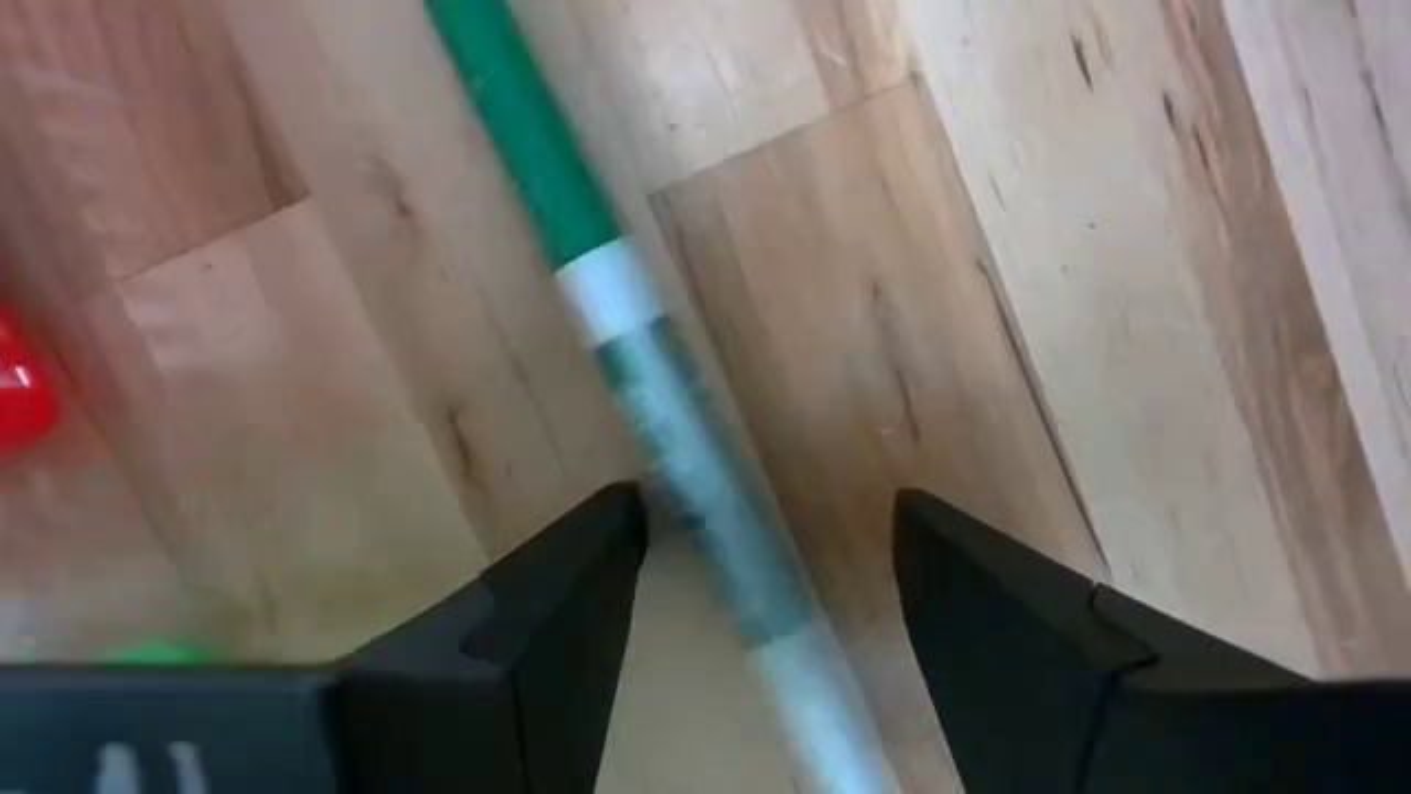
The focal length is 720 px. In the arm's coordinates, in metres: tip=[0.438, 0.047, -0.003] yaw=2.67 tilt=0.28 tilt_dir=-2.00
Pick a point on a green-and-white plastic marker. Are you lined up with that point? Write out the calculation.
Green-and-white plastic marker: at (638, 398)
Going straight down, the gripper lands at: (775, 528)
Offset right in the picture ≈ -0.019 m
Offset up in the picture ≈ 0.022 m
Picture right, in the arm's axes = (cos(yaw), sin(yaw)) = (cos(2.67), sin(2.67)) = (-0.891, 0.454)
Picture up, in the arm's axes = (-sin(yaw), cos(yaw)) = (-0.454, -0.891)
Move = offset right · picture right + offset up · picture up = -0.019 · (-0.891, 0.454) + 0.022 · (-0.454, -0.891) = (0.007, -0.028) m
Target = tip + move = (0.438, 0.047) + (0.007, -0.028) = (0.445, 0.019) m
Distance to move = √(0.007² + (-0.028)²) = 0.029 m
Lined up (within 0.02 m)? 0.029 ≥ 0.02, so no
